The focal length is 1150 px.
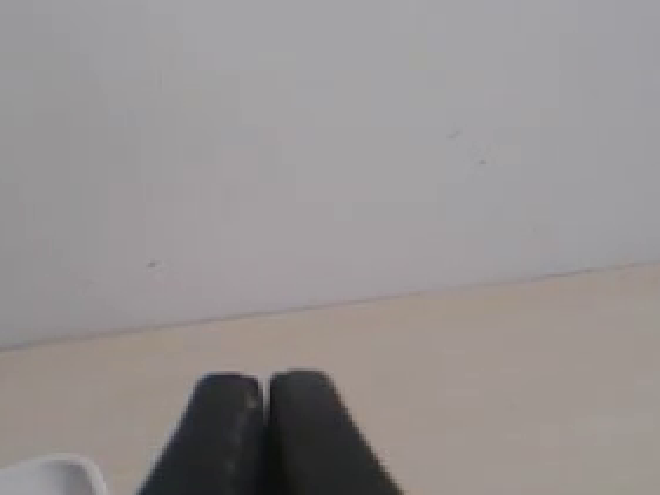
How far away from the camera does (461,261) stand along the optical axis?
2.367ft

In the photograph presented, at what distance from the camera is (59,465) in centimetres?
58.5

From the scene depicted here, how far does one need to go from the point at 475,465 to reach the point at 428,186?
199 millimetres

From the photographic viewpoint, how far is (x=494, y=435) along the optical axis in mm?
576

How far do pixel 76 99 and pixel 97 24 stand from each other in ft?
0.16

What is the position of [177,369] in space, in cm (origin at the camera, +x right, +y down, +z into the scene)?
(-8.9, 7.1, 67.9)

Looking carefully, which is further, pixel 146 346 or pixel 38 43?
pixel 146 346

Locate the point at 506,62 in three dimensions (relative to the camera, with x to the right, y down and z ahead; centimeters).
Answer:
(10.1, -10.7, 66.7)

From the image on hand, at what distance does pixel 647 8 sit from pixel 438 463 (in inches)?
11.24

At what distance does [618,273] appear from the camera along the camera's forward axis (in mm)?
726

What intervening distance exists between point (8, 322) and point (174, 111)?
178 millimetres

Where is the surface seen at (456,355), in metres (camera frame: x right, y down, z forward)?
(0.069, 0.059, 0.654)

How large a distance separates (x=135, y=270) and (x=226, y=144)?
0.10m

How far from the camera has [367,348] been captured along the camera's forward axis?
2.207 ft

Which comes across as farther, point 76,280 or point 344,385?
point 76,280

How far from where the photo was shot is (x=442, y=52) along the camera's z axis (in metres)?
0.66

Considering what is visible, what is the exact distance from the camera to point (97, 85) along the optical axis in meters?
0.66

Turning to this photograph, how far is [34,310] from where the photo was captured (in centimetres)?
72.2

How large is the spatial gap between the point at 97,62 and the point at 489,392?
28.4cm

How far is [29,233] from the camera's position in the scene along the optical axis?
2.294 feet
